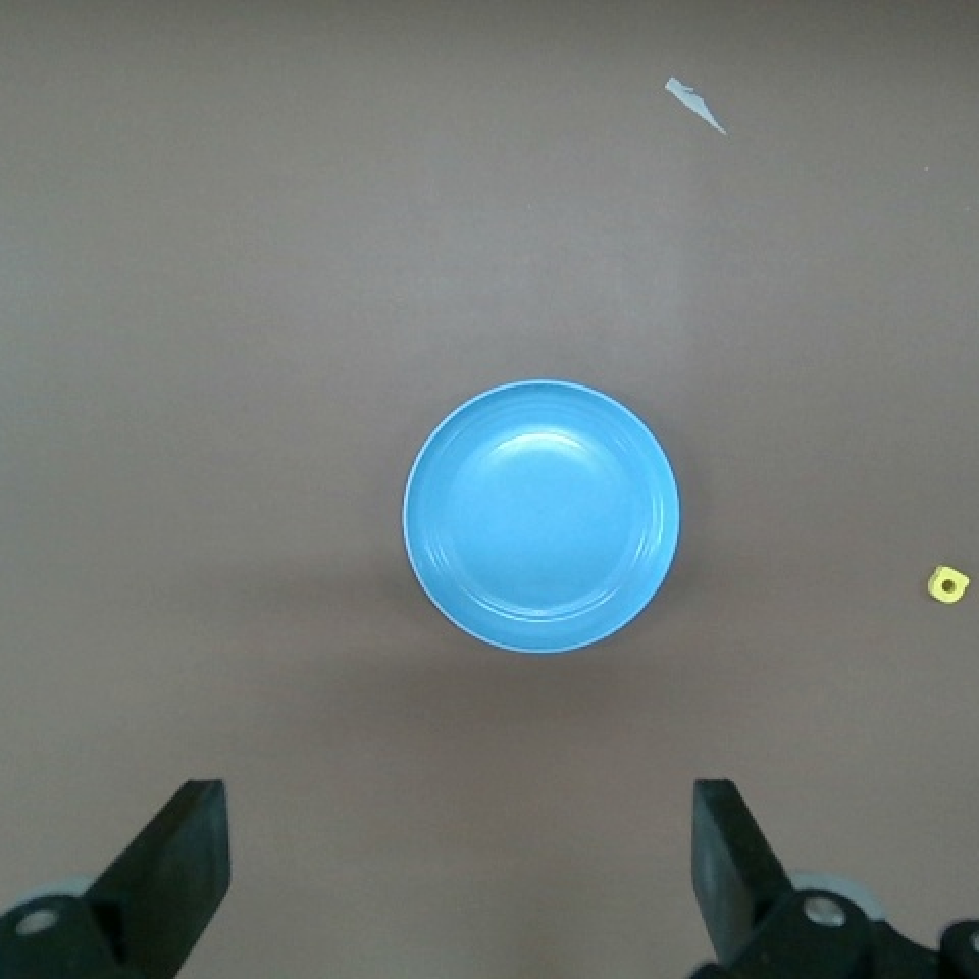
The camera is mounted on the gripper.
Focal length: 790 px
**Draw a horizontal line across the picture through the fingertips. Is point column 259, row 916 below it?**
Yes

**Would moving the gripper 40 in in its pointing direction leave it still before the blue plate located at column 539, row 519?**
No

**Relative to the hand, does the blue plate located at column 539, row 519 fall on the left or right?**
Right

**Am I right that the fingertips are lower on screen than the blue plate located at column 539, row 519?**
Yes

